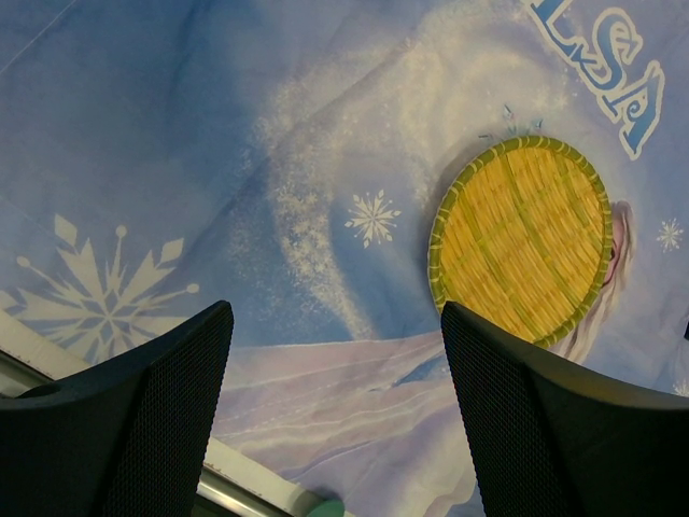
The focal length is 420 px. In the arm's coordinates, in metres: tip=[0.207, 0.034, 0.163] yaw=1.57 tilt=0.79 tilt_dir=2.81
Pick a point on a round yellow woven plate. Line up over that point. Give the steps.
Round yellow woven plate: pixel (520, 248)
Where the gripper would land: (270, 258)
Gap right in the picture ≈ 0.203 m
Gap up in the picture ≈ 0.001 m
Picture right, in the arm's axes = (cos(yaw), sin(yaw)) = (cos(1.57), sin(1.57)) = (0.001, 1.000)
Picture up, in the arm's axes = (-sin(yaw), cos(yaw)) = (-1.000, 0.001)
Move = gap right * picture right + gap up * picture up = 0.203 * (0.001, 1.000) + 0.001 * (-1.000, 0.001) = (-0.001, 0.203) m
Goal = tip + move = (0.207, 0.034) + (-0.001, 0.203) = (0.206, 0.237) m
Distance to move = sqrt((-0.001)^2 + 0.203^2) = 0.203 m
Lined up before moving (within 0.02 m)? 0.203 >= 0.02, so no
